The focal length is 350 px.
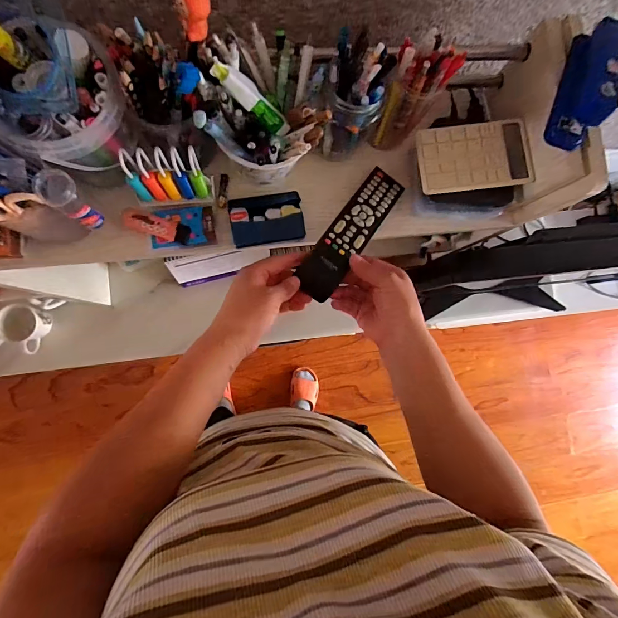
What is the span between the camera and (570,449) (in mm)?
1575

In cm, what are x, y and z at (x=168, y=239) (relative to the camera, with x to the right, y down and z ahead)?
(-17.0, -8.4, 42.1)

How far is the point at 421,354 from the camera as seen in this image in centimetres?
37.5

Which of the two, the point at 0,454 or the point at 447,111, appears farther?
the point at 0,454

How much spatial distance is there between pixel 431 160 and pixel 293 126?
0.581 feet

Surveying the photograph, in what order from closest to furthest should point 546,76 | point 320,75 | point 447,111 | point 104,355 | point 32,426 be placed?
point 320,75, point 546,76, point 447,111, point 104,355, point 32,426

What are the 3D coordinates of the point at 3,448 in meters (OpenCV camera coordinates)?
(-1.209, 0.551, 1.371)

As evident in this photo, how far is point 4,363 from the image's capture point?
0.822 metres

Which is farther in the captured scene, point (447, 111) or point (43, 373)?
point (43, 373)

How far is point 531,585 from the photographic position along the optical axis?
0.187 meters

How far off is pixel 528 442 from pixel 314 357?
3.221 ft

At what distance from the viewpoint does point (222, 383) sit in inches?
13.96

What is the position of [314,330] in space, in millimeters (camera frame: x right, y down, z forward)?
(16, 73, 1212)

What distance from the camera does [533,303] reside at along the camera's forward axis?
1.069m

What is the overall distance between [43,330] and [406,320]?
0.874 m

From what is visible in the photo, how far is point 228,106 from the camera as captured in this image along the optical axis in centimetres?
33.8

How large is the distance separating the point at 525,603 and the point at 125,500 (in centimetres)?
27.3

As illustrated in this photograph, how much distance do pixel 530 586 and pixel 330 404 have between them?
4.233ft

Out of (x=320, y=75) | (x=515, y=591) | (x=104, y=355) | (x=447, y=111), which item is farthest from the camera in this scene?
(x=104, y=355)

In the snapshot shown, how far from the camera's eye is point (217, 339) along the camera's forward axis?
1.131 feet

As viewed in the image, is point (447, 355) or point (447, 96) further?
point (447, 355)

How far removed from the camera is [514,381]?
5.075 ft

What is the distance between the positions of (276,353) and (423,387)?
107.2cm
